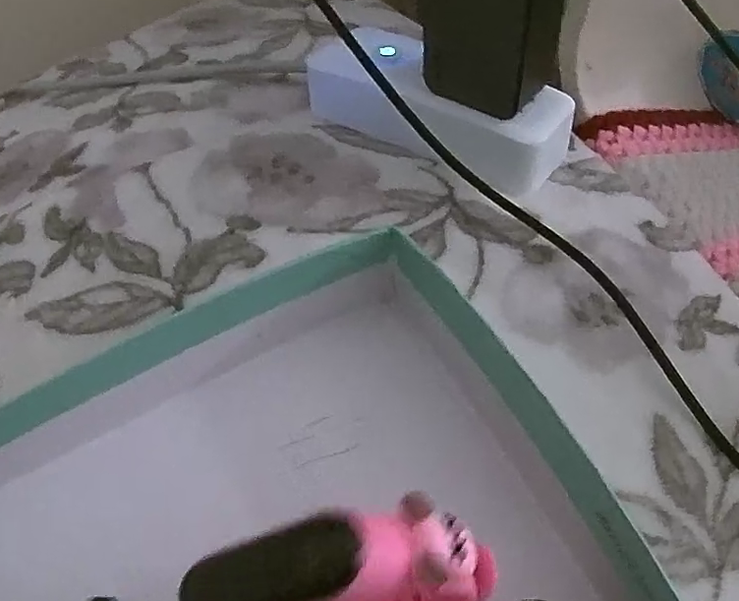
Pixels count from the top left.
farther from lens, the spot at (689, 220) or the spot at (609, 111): The spot at (609, 111)
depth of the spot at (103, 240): 9.4 inches
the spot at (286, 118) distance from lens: 11.2 inches
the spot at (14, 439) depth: 6.2 inches
